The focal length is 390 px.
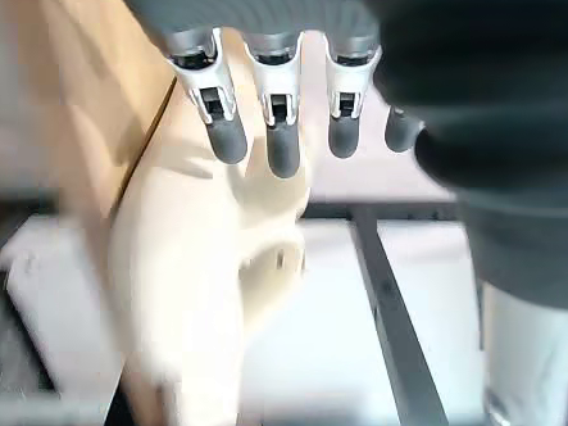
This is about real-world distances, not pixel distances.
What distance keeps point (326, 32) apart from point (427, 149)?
1.08 inches

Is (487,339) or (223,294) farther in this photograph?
(223,294)

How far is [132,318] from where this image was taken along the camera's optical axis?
0.122 meters

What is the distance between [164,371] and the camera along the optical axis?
13.1 centimetres

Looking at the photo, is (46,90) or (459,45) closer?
(459,45)

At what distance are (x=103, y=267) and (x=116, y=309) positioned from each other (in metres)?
0.016

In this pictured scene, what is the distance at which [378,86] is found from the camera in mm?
59

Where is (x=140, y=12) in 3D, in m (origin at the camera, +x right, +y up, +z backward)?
(-0.025, 0.035, -0.071)

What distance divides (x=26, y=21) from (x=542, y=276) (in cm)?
12.1

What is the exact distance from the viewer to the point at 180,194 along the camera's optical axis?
0.487 feet

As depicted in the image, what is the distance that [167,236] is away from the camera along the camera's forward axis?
137 mm

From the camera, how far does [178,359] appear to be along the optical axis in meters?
0.135

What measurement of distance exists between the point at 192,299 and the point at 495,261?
0.369 feet

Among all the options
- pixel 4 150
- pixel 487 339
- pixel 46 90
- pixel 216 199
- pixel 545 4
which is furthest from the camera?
pixel 4 150

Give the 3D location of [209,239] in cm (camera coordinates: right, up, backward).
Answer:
(-3.0, -1.1, -16.0)

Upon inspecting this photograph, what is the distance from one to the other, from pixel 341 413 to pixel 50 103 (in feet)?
0.762

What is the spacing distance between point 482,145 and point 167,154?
0.127 metres

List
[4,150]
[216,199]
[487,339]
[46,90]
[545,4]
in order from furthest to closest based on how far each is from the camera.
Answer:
1. [4,150]
2. [216,199]
3. [46,90]
4. [487,339]
5. [545,4]

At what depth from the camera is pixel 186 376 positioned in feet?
0.459

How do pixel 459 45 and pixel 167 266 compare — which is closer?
pixel 459 45

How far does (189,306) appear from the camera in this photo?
0.471 feet

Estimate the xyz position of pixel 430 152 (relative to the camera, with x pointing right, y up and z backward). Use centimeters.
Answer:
(2.3, 1.0, -5.9)

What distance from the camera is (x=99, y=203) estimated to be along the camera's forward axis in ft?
0.411
